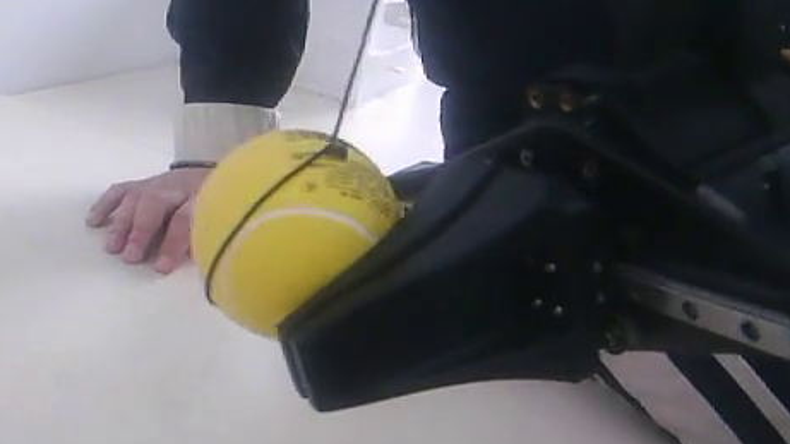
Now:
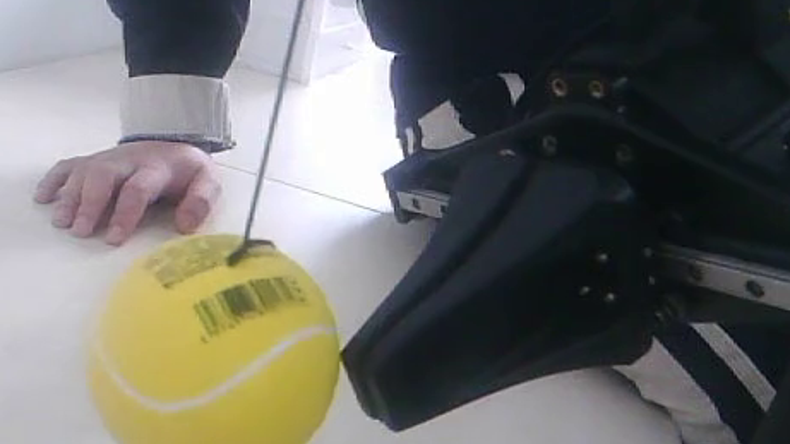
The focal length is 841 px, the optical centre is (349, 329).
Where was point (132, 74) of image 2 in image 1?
[187, 100]
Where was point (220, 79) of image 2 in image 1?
[272, 109]
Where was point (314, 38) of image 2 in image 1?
[364, 61]
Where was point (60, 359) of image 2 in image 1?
[107, 392]
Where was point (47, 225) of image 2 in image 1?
[98, 250]
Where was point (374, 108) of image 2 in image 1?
[421, 134]
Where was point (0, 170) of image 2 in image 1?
[54, 190]
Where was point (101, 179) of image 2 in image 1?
[153, 205]
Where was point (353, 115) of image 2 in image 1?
[400, 141]
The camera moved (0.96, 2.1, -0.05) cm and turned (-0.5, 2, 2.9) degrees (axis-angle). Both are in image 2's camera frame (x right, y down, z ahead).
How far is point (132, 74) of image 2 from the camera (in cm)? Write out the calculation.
In image 1: (187, 100)
Lens distortion: small
Without the rotation = (187, 100) rotated by (0.5, -2, -2.9) degrees = (144, 100)
Disparity in y = 100 - 74 = 26 px
Pixels from centre = 100 - 329 = -229 px
Depth = (focal length · move down - pixels from centre · move ahead) / disparity = (841 · 2.1 - (-229) · (-0.05)) / 26 = (1766.1 - 11.45) / 26 = 1754.65 / 26 = 67.5 cm
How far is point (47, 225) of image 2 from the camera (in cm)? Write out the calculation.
In image 1: (98, 250)
Lens distortion: small
Without the rotation = (98, 250) rotated by (0.5, -2, -2.9) degrees = (62, 255)
Disparity in y = 255 - 225 = 30 px
Pixels from centre = 255 - 329 = -74 px
Depth = (focal length · move down - pixels from centre · move ahead) / disparity = (841 · 2.1 - (-74) · (-0.05)) / 30 = (1766.1 - 3.7) / 30 = 1762.4 / 30 = 58.7 cm
